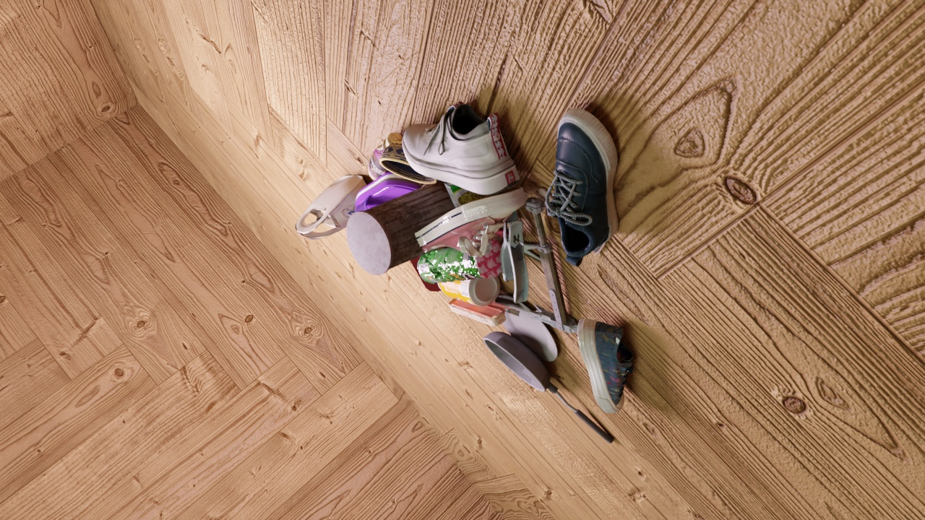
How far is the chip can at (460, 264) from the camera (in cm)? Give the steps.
Edge pixels: (417, 271), (500, 252)
True size across the line of sight ≈ 16.7 cm
Size in the image = √((500 − 417)² + (271 − 252)²) = 85 px
Focal length ≈ 660 px
Distance from the camera = focal length × true size ÷ size in the image = 660 × 16.7 ÷ 85 = 129.7 cm
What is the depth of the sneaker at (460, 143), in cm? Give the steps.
Edge pixels: (403, 150), (507, 150)
True size across the line of sight ≈ 16.8 cm
Size in the image = 507 − 403 = 104 px
Distance from the camera = focal length × true size ÷ size in the image = 660 × 16.8 ÷ 104 = 106.6 cm
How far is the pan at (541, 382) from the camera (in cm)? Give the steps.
Edge pixels: (489, 333), (614, 439)
True size across the line of sight ≈ 36.2 cm
Size in the image = √((614 − 489)² + (439 − 333)²) = 164 px
Distance from the camera = focal length × true size ÷ size in the image = 660 × 36.2 ÷ 164 = 145.7 cm
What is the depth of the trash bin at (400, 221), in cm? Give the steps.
Edge pixels: (348, 246), (453, 205)
True size across the line of sight ≈ 21.4 cm
Size in the image = √((453 − 348)² + (246 − 205)²) = 113 px
Distance from the camera = focal length × true size ÷ size in the image = 660 × 21.4 ÷ 113 = 125.0 cm
